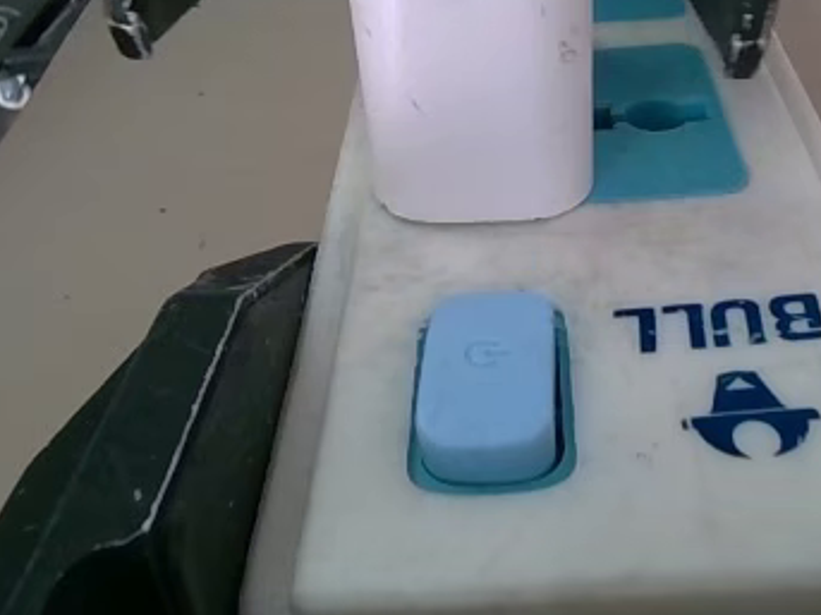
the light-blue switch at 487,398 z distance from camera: 0.073 m.
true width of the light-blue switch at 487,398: 0.011 m.
